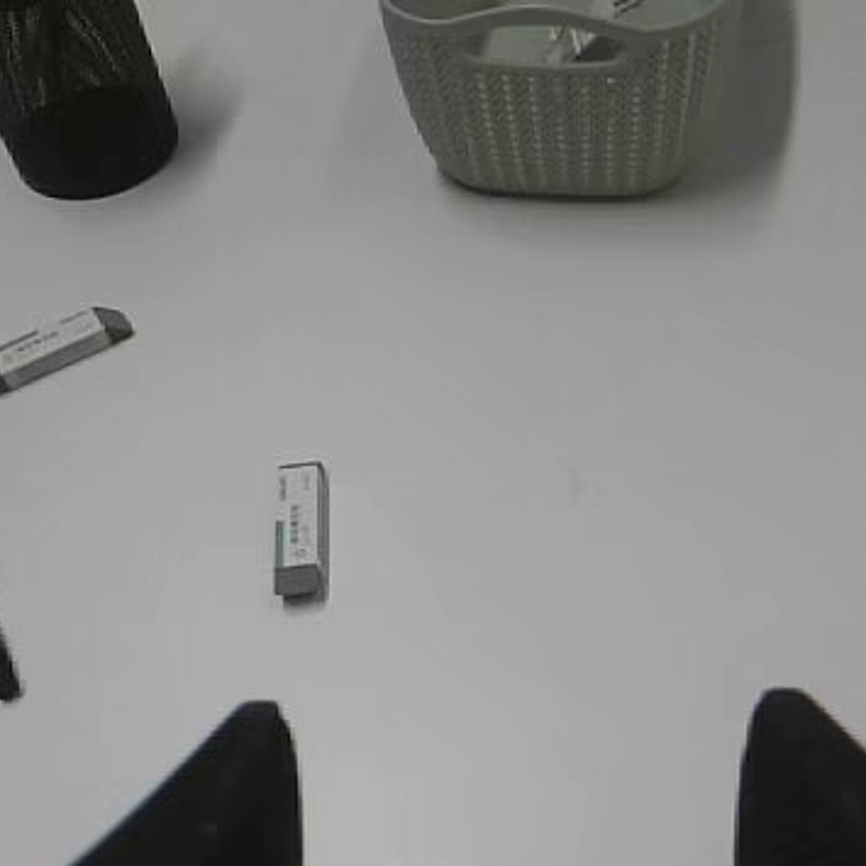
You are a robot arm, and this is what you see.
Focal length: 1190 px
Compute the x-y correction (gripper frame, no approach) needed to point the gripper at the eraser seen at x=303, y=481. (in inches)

Left: 3 inches; down: 3 inches

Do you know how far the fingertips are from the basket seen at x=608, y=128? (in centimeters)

Approximately 41 centimeters

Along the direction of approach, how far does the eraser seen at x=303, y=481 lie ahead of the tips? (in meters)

Approximately 0.30 meters

